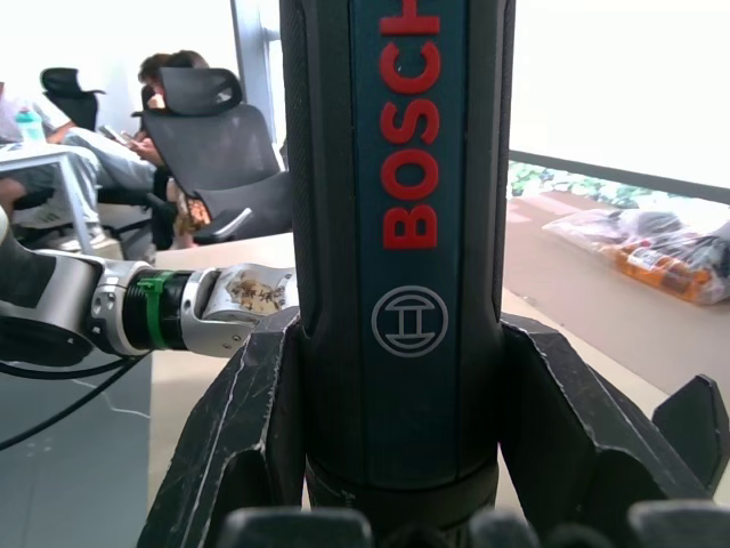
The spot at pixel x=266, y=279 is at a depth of 31 cm.
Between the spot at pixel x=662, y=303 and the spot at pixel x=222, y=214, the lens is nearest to the spot at pixel x=662, y=303.
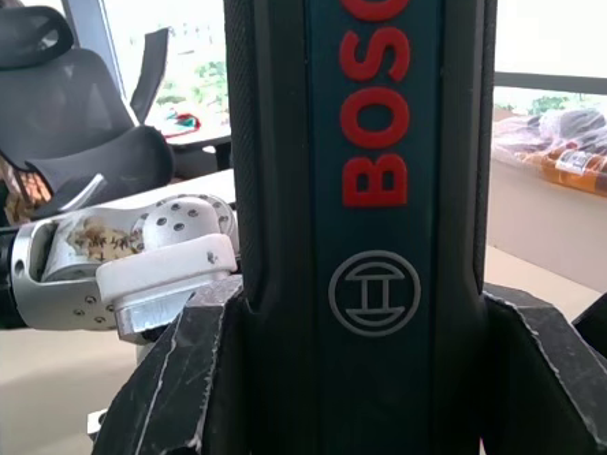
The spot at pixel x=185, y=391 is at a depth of 6 cm.
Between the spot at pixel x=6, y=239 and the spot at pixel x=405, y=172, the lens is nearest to the spot at pixel x=405, y=172.
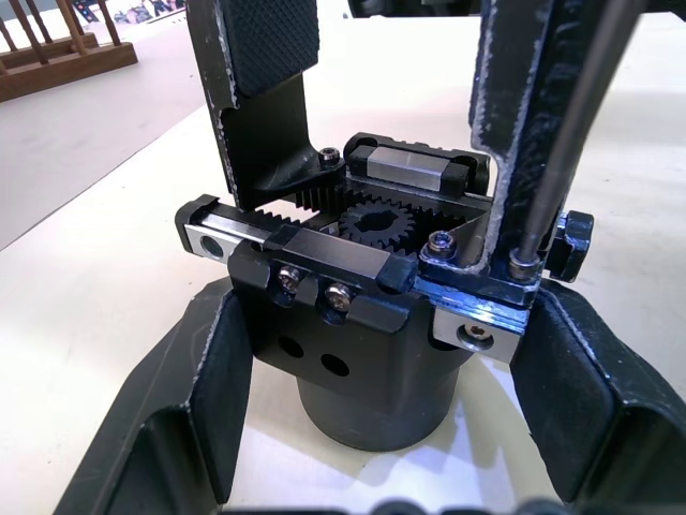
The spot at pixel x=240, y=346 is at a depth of 8 cm.
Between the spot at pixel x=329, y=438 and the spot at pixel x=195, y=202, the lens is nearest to the spot at pixel x=195, y=202.
